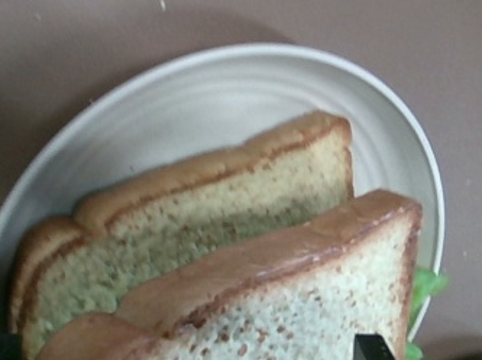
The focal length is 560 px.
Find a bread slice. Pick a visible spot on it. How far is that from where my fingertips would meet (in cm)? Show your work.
Where the fingertips would meet: pixel (189, 345), depth ≈ 16.4 cm
Bread slice: pixel (144, 227), depth ≈ 19.7 cm
Forward = object depth − fingertip depth = 19.7 − 16.4 = 3.3 cm
Right of the fingertips ≈ -1.8 cm
Down from the fingertips ≈ -2.9 cm
Total distance = √(forward² + right² + down²) = √(3.3² + (-1.8)² + (-2.9)²) = 4.7 cm
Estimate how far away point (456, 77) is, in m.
0.273
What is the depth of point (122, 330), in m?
0.142
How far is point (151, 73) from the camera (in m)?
0.183
